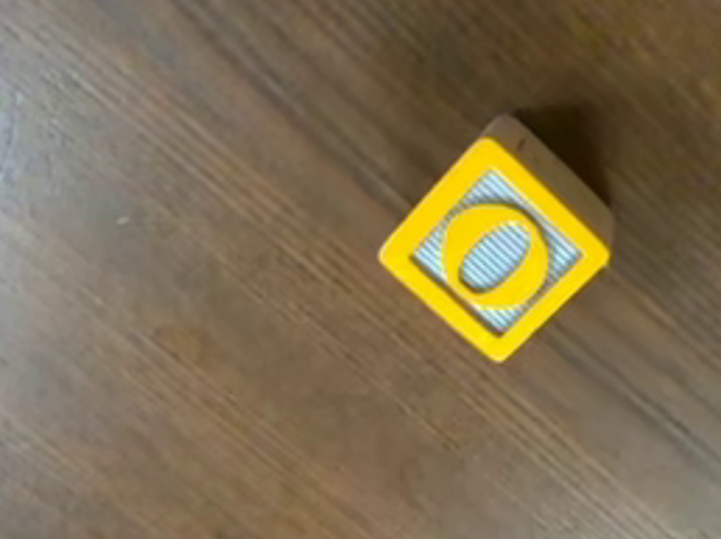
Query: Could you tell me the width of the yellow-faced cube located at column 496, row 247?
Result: 3.5 centimeters
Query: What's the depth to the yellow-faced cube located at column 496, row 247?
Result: 15.9 centimeters
